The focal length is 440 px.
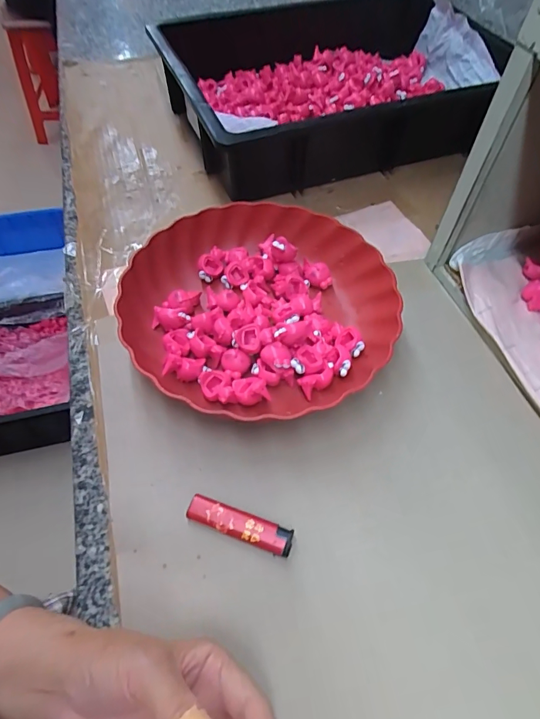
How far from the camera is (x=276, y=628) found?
288 millimetres

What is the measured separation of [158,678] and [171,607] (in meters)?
0.077

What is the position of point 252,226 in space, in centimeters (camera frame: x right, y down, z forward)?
(-2.0, -14.6, 48.4)

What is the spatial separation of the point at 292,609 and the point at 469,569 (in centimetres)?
13.3

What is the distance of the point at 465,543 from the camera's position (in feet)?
1.079

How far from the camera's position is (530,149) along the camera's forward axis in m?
0.381

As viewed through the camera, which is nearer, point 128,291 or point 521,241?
point 128,291

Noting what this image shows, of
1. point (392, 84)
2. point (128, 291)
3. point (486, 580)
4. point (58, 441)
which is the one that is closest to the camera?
point (486, 580)

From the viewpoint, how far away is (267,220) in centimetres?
48.0

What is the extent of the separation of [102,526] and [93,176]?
463 mm

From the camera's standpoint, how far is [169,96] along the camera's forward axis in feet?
1.995

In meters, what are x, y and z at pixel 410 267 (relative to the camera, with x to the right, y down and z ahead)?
(0.156, -0.102, 0.487)

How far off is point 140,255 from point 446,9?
68.2 cm

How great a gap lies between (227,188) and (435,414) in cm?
38.8

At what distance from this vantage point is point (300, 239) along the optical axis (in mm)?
485

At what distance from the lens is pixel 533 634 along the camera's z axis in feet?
0.984

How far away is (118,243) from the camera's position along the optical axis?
0.499 metres

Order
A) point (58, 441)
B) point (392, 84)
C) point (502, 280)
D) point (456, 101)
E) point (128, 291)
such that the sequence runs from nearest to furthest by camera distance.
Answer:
1. point (128, 291)
2. point (502, 280)
3. point (456, 101)
4. point (392, 84)
5. point (58, 441)

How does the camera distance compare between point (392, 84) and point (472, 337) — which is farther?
point (392, 84)

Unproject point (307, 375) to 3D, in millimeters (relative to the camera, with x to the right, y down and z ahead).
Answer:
(31, 13, 371)

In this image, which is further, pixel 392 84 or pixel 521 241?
pixel 392 84

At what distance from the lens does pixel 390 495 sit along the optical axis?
13.72 inches

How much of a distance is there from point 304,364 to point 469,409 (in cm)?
15.3
